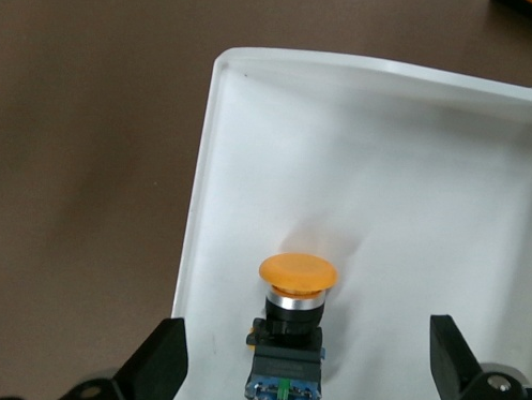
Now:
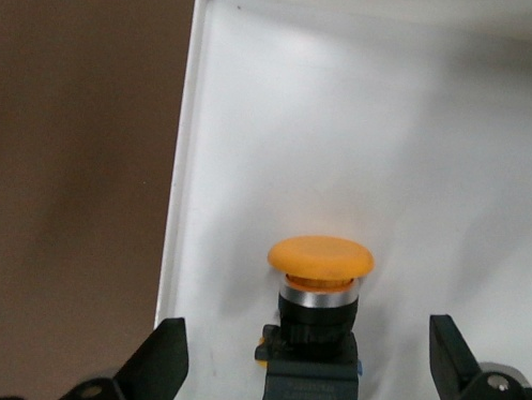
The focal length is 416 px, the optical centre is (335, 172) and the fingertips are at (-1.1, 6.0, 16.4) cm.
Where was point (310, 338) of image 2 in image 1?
[287, 330]
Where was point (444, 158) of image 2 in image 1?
[399, 198]
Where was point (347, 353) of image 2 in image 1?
[314, 342]
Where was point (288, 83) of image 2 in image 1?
[282, 135]
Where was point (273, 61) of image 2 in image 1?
[271, 118]
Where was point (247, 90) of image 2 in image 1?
[250, 140]
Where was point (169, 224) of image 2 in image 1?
[186, 239]
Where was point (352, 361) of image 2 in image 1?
[317, 349]
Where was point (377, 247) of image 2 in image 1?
[342, 264]
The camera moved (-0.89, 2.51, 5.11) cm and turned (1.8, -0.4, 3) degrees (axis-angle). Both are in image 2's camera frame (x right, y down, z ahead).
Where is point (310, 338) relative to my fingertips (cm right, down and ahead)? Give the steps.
Match in image 1: (287, 330)
Lens distortion: small
Corrected for the turn = (287, 330) rotated by (-1.8, 0.4, -3) degrees = (298, 347)
Parallax in x = 298 - 310 = -12 px
Pixels from centre = 298 - 335 = -37 px
Depth = (focal length × move right - pixels from centre × move ahead) / parallax = (416 × (-0.89) - (-37) × 5.11) / (-12) = (-370.24 - (-189.07)) / (-12) = -181.17 / (-12) = 15.1 cm
Right of the camera = (x - centre x) × depth / focal length = (310 - 335) × 15.1 / 416 = -0.9 cm
Down from the camera = (y - centre y) × depth / focal length = (338 - 172) × 15.1 / 416 = 6.0 cm
Offset = (right, down, depth) - fingertips = (-0.9, 6.0, 15.1) - (-1.1, 6.0, 16.4) = (0.2, 0.0, -1.3) cm
Between the fingers? yes
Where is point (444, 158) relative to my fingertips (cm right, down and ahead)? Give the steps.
Match in image 1: (399, 198)
Lens distortion: small
Corrected for the turn = (399, 198) rotated by (-1.8, 0.4, -3) degrees = (404, 208)
Parallax in y = 208 - 158 = 50 px
Pixels from centre = 208 - 172 = 36 px
Depth = (focal length × move down - pixels from centre × move ahead) / parallax = (416 × 2.51 - 36 × 5.11) / 50 = (1044.16 - 183.96) / 50 = 860.2 / 50 = 17.2 cm
Right of the camera = (x - centre x) × depth / focal length = (444 - 335) × 17.2 / 416 = 4.5 cm
Down from the camera = (y - centre y) × depth / focal length = (158 - 172) × 17.2 / 416 = -0.6 cm
Offset = (right, down, depth) - fingertips = (4.5, -0.6, 17.2) - (-1.1, 6.0, 16.4) = (5.6, -6.6, 0.8) cm
Between the fingers? no
